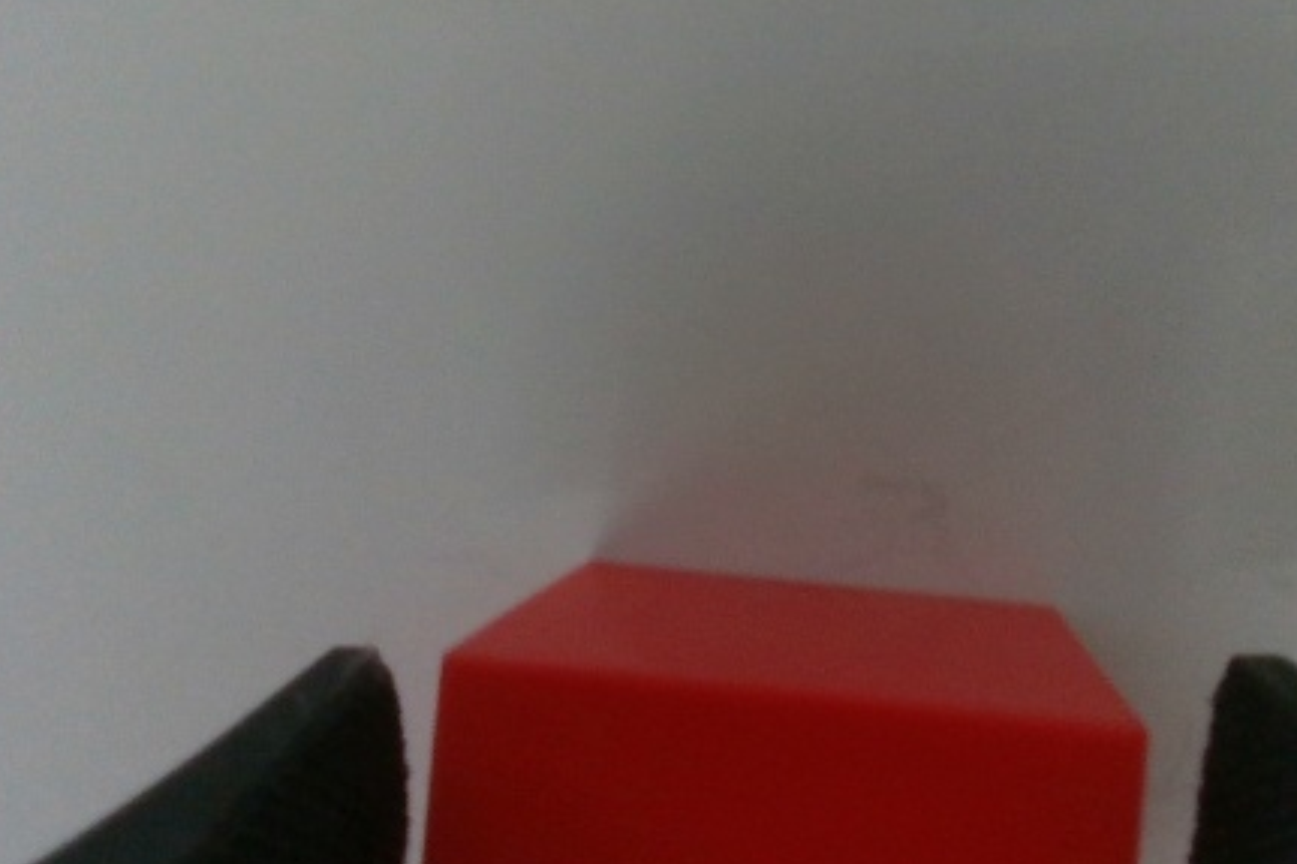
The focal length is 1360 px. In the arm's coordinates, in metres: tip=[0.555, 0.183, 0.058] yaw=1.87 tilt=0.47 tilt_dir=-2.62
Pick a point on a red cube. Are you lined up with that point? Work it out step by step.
Red cube: pixel (744, 751)
Where the gripper would land: (792, 761)
Offset right in the image ≈ -0.002 m
Offset up in the image ≈ 0.004 m
Image right, in the arm's axes = (cos(yaw), sin(yaw)) = (cos(1.87), sin(1.87)) = (-0.295, 0.956)
Image up, in the arm's axes = (-sin(yaw), cos(yaw)) = (-0.956, -0.295)
Move = offset right × image right + offset up × image up = -0.002 × (-0.295, 0.956) + 0.004 × (-0.956, -0.295) = (-0.003, -0.003) m
New position = tip + move = (0.555, 0.183) + (-0.003, -0.003) = (0.552, 0.180) m
Length of the move = √((-0.003)² + (-0.003)²) = 0.004 m
Lined up (within 0.02 m)? 0.004 < 0.02, so yes
